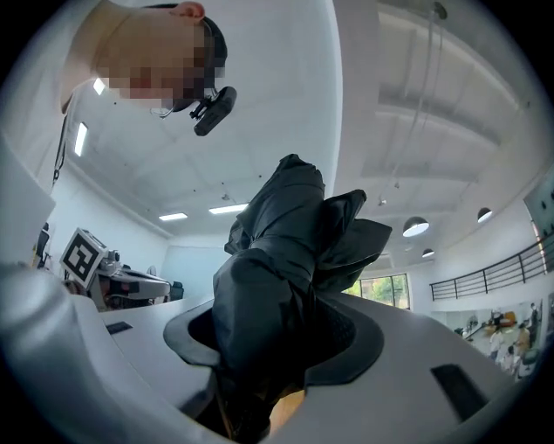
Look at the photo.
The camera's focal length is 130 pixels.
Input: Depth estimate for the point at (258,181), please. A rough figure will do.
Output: ~309 centimetres
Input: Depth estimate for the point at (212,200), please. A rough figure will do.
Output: ~384 centimetres
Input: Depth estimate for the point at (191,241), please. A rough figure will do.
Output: ~392 centimetres
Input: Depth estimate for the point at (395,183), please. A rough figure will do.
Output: ~250 centimetres
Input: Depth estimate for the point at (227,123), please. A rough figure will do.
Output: ~191 centimetres
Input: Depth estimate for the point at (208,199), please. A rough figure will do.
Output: ~381 centimetres
